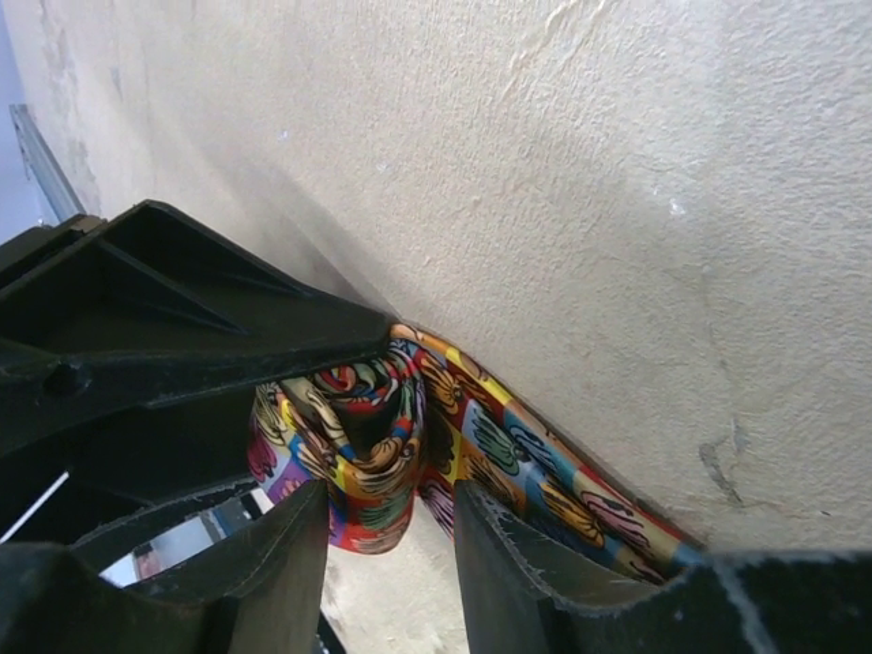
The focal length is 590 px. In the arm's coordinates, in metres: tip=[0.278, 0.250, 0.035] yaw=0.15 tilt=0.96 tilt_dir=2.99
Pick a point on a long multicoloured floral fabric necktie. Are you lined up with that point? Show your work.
Long multicoloured floral fabric necktie: pixel (451, 429)
Spot straight below the gripper: (394, 476)
Offset right in the image ≈ 0.001 m
Offset up in the image ≈ 0.007 m
Image right, in the arm's axes = (cos(yaw), sin(yaw)) = (cos(0.15), sin(0.15)) = (0.989, 0.149)
Image up, in the arm's axes = (-sin(yaw), cos(yaw)) = (-0.149, 0.989)
Move = offset right · image right + offset up · image up = 0.001 · (0.989, 0.149) + 0.007 · (-0.149, 0.989) = (0.000, 0.007) m
New position = tip + move = (0.278, 0.250) + (0.000, 0.007) = (0.278, 0.257) m
Length of the move = √(0.000² + 0.007²) = 0.007 m
Lined up (within 0.02 m)? 0.007 < 0.02, so yes
